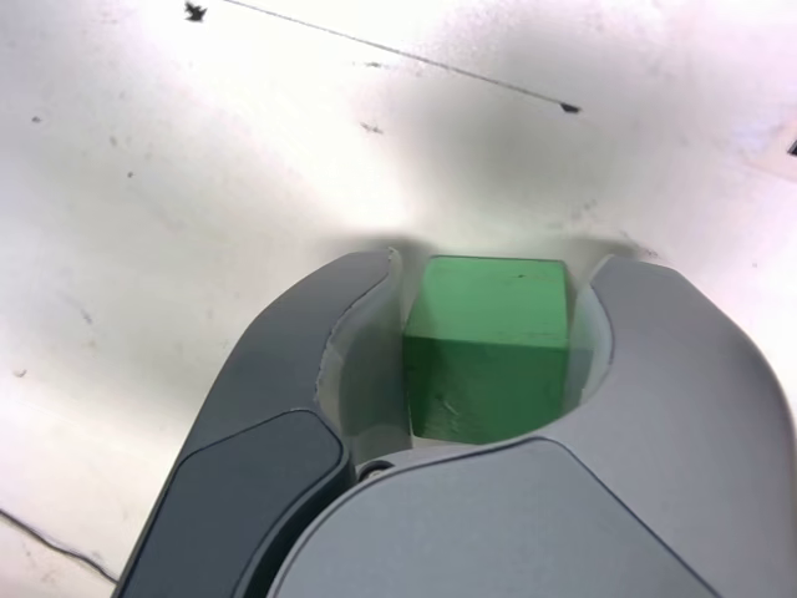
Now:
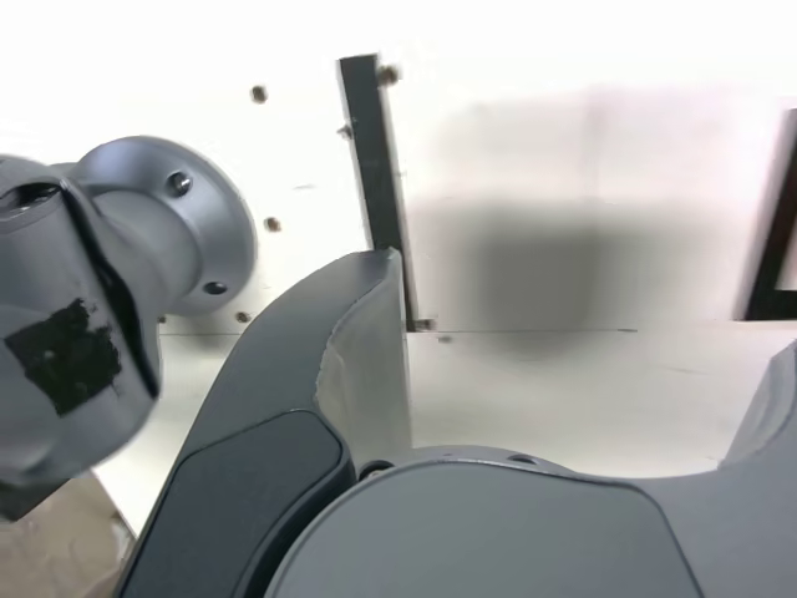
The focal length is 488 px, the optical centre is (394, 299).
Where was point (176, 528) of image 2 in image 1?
on the gripper
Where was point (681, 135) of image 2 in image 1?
out of view
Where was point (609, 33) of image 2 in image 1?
out of view
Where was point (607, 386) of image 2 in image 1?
[494, 237]
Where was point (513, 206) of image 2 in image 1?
out of view
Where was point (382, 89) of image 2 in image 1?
out of view
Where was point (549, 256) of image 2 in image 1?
out of view
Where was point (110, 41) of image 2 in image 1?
out of view
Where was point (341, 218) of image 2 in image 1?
out of view
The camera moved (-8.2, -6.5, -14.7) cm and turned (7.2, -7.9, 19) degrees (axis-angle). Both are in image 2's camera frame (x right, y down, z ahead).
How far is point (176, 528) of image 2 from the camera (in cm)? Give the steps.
Match in image 1: it moves with the camera, so can't triangulate
Depth ~ 6.2 cm
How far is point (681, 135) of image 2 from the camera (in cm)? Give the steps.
Match in image 1: out of view, so can't triangulate
Depth ~ 21.2 cm
